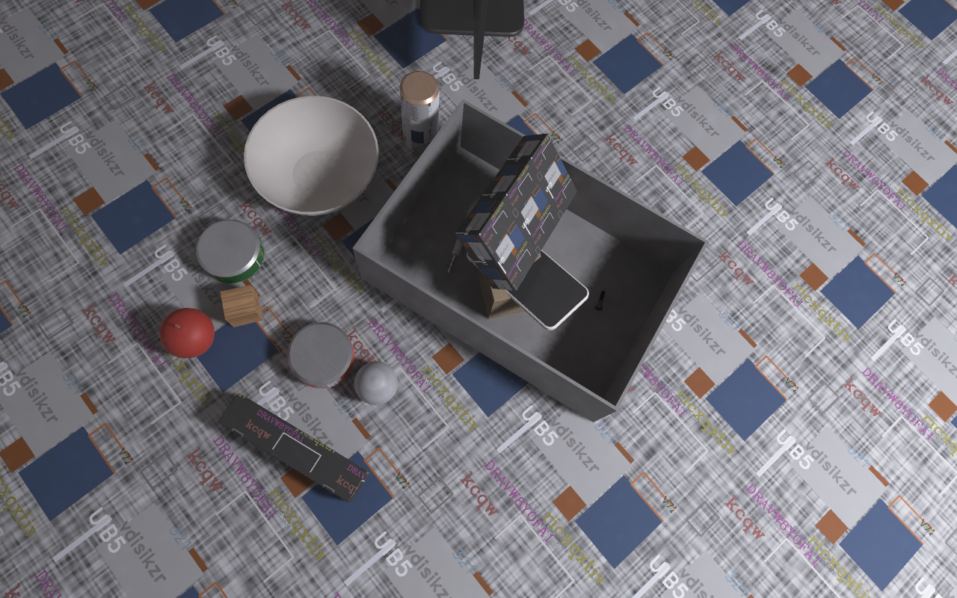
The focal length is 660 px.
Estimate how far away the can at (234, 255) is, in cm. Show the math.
Physical size ≈ 9.0 cm
Endpoints: (207, 228), (253, 274)
Apparent size = √((253 - 207)² + (274 - 228)²) = 65 px
Depth = focal length × physical size / apparent size = 660 × 9.0 / 65 = 91.4 cm
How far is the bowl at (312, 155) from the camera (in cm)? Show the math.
Physical size ≈ 18.5 cm
Endpoints: (244, 155), (377, 155)
Apparent size = 377 - 244 = 133 px
Depth = focal length × physical size / apparent size = 660 × 18.5 / 133 = 91.8 cm
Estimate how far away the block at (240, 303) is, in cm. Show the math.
Physical size ≈ 5.0 cm
Endpoints: (237, 287), (245, 324)
Apparent size = √((245 - 237)² + (324 - 287)²) = 38 px
Depth = focal length × physical size / apparent size = 660 × 5.0 / 38 = 86.8 cm
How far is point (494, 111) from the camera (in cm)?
103.4
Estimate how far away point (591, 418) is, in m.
0.887
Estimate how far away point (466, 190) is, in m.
0.987
